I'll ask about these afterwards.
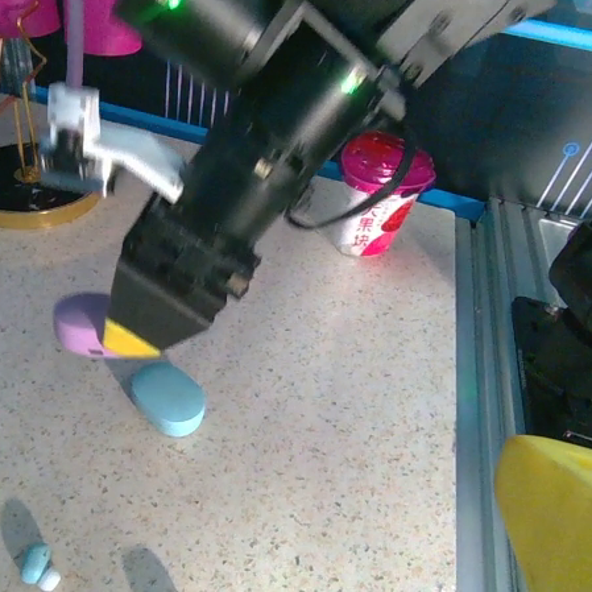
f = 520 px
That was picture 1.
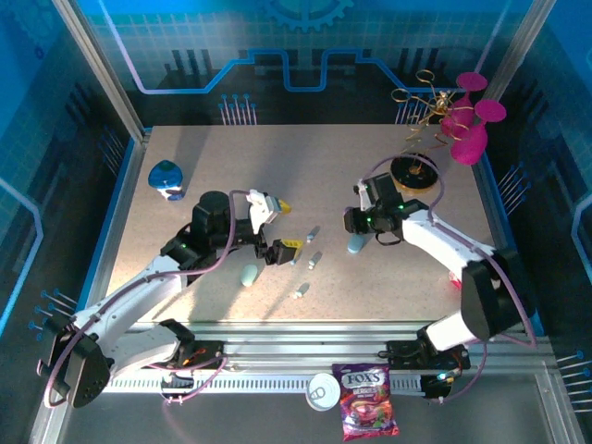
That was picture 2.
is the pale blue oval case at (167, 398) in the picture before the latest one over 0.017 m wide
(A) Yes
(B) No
(A) Yes
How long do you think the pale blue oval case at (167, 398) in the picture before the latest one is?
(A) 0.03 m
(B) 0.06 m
(B) 0.06 m
